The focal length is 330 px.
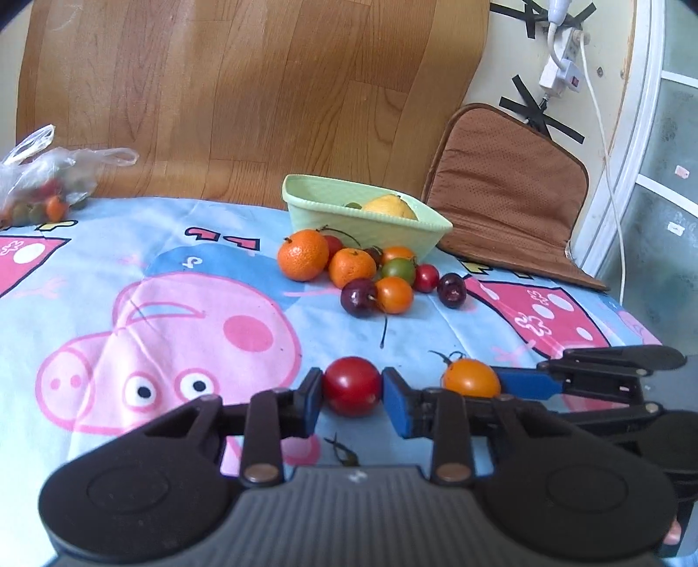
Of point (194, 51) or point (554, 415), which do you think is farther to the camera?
point (194, 51)

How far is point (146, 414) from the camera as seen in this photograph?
117 mm

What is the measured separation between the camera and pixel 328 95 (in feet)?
1.22

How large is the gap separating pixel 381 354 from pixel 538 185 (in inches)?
19.17

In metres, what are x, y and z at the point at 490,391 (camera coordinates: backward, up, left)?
(-0.155, -0.048, -0.069)

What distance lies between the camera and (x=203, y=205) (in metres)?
0.35

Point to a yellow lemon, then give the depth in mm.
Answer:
[390, 206], 301 mm

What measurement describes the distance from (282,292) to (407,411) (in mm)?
150

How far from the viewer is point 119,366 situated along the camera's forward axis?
133mm

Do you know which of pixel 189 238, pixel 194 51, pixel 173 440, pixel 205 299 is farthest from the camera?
pixel 194 51

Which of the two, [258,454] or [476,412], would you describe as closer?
[258,454]

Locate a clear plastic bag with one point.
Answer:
[39,183]

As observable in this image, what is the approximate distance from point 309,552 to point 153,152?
19.71 inches

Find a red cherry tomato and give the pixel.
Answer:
(351,385)

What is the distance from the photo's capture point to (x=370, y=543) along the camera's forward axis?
0.04m

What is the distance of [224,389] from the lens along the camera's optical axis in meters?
0.15

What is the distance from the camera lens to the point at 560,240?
1.871 feet

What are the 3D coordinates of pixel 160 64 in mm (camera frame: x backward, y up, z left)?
(-290, 318, 266)

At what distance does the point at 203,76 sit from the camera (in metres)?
0.32

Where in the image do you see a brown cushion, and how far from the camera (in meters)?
(506, 192), 0.492 meters

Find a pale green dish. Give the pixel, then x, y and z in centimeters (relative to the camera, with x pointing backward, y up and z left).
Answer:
(331, 217), at (-27.0, 7.0, 2.2)

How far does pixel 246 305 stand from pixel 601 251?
0.70 metres

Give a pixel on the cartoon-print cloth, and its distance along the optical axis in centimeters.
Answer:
(130, 261), 21.4 centimeters
